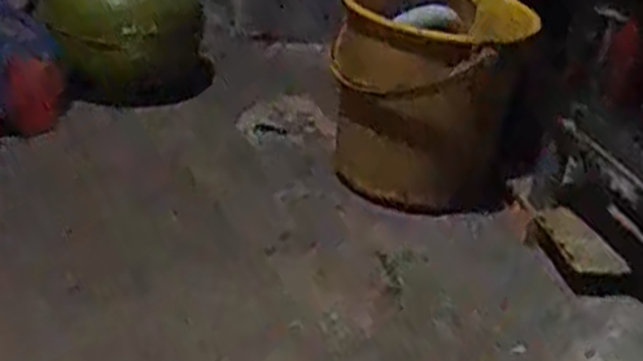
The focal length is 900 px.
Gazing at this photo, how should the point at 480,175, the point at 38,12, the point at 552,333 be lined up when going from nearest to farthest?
1. the point at 552,333
2. the point at 480,175
3. the point at 38,12

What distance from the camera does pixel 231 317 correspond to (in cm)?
114.3

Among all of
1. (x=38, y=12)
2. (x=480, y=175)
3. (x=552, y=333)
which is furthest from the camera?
(x=38, y=12)

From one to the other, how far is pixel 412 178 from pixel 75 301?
469 millimetres

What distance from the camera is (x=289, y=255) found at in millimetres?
1165

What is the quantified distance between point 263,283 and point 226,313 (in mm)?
61

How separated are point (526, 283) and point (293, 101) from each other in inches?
18.43

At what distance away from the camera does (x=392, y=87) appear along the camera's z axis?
1.172 meters

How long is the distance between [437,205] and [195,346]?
1.257 feet

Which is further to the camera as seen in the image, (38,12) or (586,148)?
(38,12)

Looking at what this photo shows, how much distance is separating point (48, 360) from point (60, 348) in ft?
0.063

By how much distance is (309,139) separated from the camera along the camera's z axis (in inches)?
55.49

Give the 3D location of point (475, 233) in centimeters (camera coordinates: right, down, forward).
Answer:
(20.7, 7.1, 122.0)

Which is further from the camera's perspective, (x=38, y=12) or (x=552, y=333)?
(x=38, y=12)

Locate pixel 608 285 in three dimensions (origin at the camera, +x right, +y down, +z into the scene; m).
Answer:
(0.344, 0.125, 1.090)

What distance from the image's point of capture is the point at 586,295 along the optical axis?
1082mm

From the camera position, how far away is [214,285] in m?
1.137

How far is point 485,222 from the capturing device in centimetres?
123.3

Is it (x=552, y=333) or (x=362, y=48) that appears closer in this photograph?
(x=552, y=333)

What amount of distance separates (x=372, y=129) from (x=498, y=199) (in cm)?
21.8

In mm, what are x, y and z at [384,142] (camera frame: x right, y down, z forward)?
(84, -51, 1204)

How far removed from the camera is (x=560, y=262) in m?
1.115

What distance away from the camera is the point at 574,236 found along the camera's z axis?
1137 millimetres
